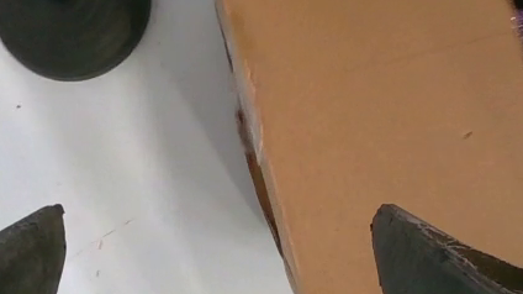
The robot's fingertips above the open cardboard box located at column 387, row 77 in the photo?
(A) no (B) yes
A

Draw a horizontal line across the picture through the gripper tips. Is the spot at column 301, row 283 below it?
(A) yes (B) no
A

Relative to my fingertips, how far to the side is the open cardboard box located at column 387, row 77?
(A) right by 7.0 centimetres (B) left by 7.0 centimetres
A

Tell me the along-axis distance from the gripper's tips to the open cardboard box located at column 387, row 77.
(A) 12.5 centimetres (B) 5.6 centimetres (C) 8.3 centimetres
C

